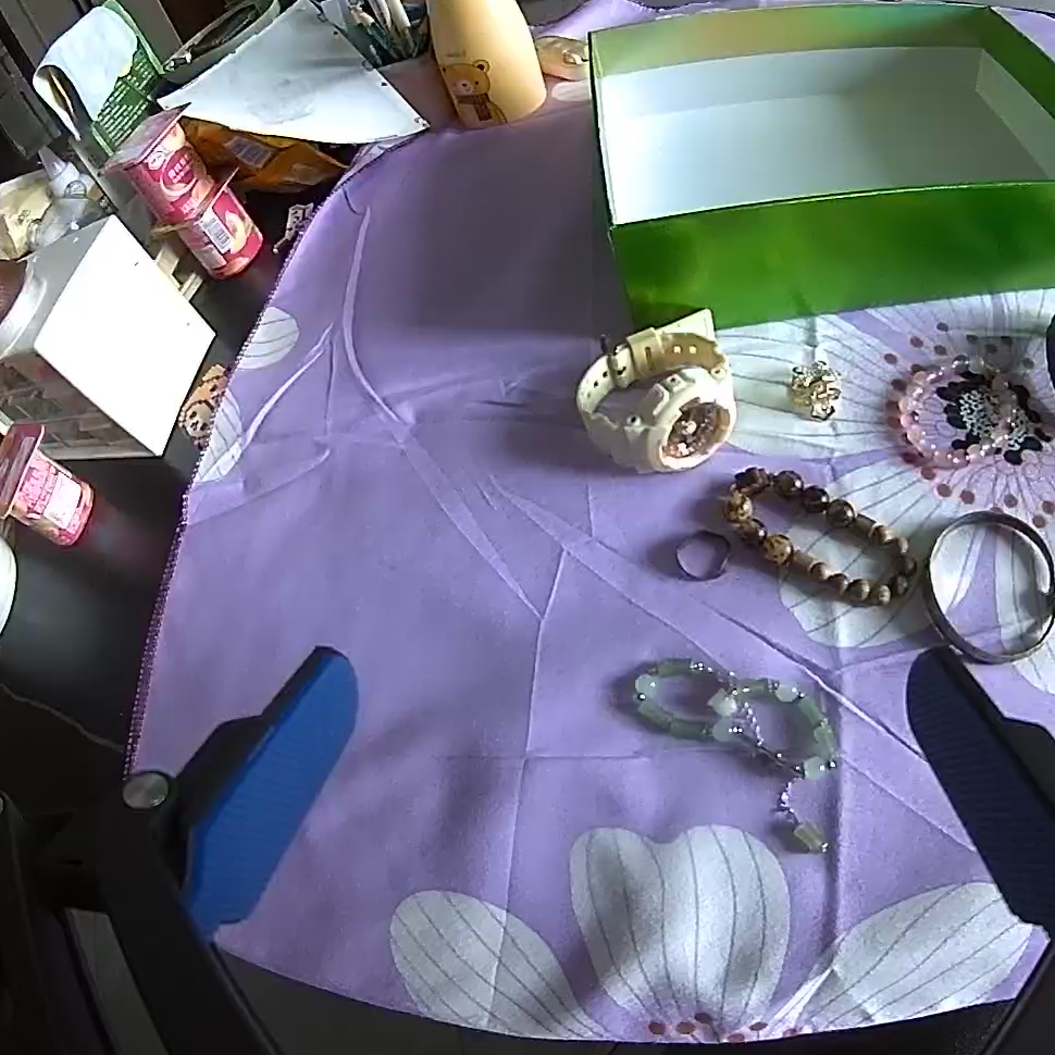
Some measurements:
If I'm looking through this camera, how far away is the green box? 14.2 inches, roughly.
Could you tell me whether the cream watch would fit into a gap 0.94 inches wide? no
